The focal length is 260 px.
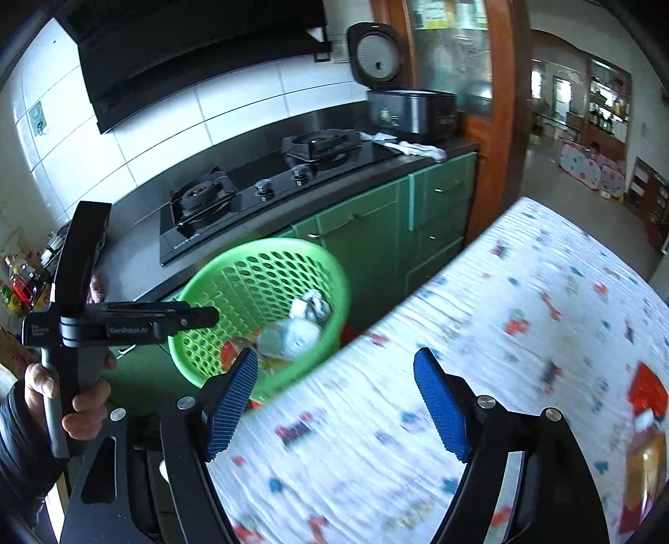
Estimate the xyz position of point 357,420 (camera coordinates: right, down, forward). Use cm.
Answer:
(2.4, 13.1, 22.6)

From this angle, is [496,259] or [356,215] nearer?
[496,259]

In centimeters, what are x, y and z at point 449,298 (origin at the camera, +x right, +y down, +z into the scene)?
(14.7, 1.8, 30.3)

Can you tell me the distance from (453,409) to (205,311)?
0.636 ft

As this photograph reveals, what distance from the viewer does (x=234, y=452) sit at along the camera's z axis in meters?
0.212

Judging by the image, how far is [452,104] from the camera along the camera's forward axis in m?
0.657

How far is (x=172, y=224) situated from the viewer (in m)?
0.628

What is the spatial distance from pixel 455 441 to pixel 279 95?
1.100 m

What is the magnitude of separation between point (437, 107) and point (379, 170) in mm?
345

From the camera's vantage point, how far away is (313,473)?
194 millimetres

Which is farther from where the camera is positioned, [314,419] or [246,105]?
[246,105]

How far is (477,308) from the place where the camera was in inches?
11.23

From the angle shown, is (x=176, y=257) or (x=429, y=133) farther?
(x=429, y=133)

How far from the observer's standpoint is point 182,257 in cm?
50.4

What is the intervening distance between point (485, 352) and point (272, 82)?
106.5 cm

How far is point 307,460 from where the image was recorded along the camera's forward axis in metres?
0.203

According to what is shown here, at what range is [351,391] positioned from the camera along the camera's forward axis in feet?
0.811
